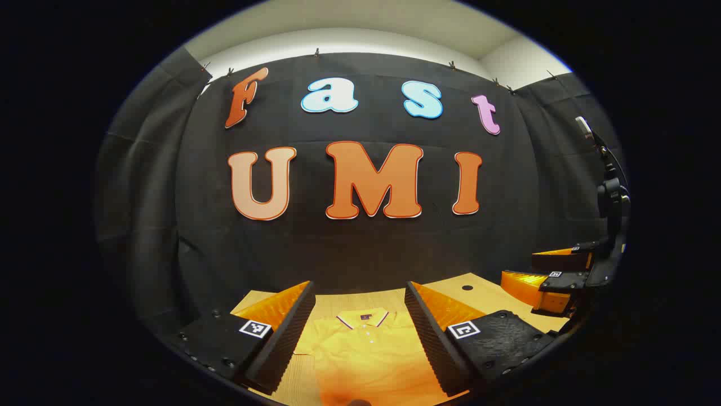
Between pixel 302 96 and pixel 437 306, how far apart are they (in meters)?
0.908

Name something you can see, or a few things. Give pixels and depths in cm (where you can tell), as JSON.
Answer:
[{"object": "yellow polo shirt", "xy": [366, 353]}, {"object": "wooden table", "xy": [349, 302], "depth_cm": 67.5}]

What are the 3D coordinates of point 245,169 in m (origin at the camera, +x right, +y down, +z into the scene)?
(-0.494, -0.183, 0.647)

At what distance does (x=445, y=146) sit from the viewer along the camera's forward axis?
700mm

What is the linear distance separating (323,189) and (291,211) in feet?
0.539

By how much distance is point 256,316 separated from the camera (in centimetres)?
7.8

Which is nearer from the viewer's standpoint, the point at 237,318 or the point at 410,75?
the point at 237,318

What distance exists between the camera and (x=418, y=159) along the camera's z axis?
0.690 m

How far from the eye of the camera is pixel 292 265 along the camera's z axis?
0.702 m

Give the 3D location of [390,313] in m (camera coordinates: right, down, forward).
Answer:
(0.117, 0.461, 0.571)

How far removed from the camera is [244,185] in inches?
25.61

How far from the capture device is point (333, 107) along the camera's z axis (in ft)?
2.152

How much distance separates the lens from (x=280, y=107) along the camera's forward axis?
64.3 centimetres

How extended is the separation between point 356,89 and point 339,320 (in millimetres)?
1086

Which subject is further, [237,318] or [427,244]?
[427,244]

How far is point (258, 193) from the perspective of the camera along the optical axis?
65.6 cm

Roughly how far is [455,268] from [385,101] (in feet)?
3.202

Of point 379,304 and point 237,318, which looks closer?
point 237,318
